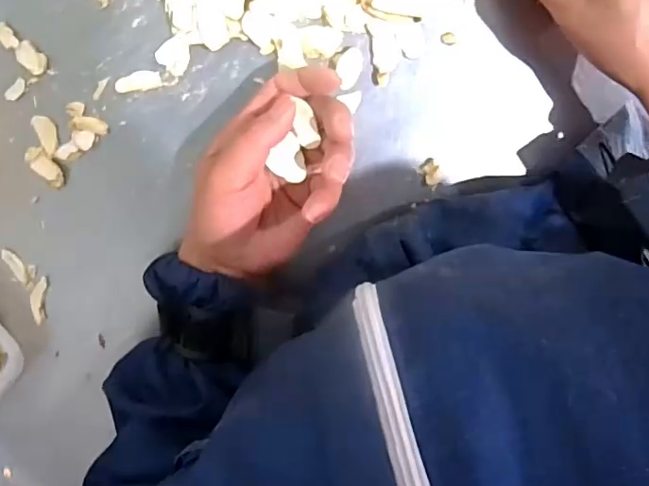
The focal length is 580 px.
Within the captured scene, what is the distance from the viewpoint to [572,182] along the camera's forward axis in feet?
1.259

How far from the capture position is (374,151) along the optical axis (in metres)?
0.391

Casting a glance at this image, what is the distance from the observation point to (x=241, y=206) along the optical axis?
1.131 ft

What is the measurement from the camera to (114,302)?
0.429 metres

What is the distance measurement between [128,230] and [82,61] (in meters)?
0.129

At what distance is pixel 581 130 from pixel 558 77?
4.1 cm

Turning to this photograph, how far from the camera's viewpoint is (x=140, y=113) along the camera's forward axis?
390mm

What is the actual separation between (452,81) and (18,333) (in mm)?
397

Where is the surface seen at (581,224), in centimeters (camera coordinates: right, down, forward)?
(18.4, -1.2, 39.0)

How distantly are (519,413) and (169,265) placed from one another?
260 mm

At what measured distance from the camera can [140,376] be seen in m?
0.373

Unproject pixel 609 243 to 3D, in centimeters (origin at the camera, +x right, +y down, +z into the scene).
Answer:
(21.1, 0.3, 39.4)

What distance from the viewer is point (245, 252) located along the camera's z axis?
0.369 meters

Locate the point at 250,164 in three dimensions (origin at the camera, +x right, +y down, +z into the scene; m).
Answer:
(-0.043, -0.046, 0.336)

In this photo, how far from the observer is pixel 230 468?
8.88 inches

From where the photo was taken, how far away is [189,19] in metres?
0.359
